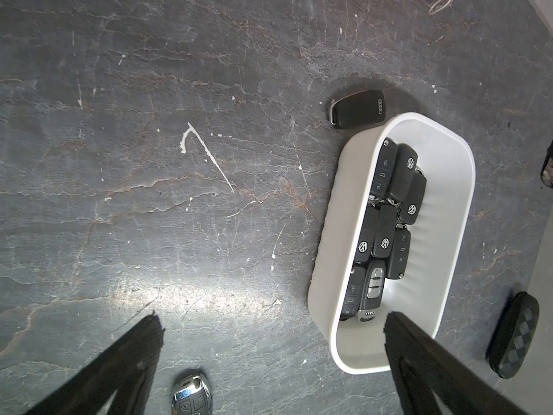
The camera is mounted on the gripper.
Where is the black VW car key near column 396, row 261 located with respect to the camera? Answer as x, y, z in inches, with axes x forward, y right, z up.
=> (11.9, 6.3, -3.0)
